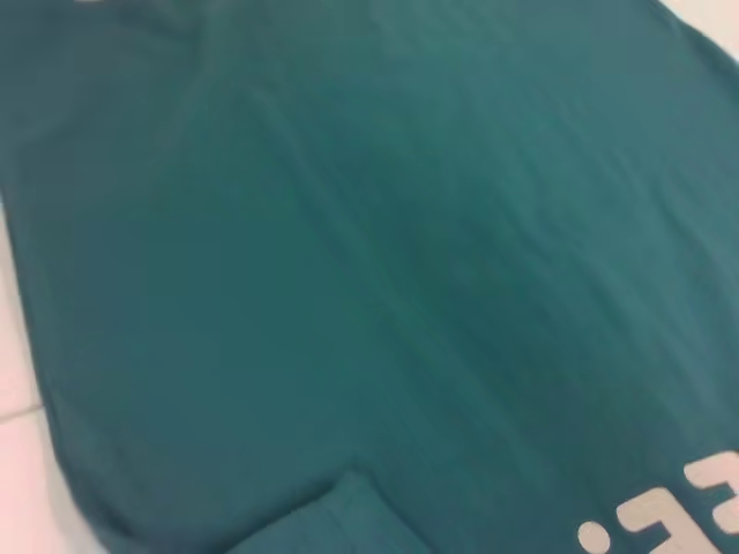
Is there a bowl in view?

Nope

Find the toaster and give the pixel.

Not in the image

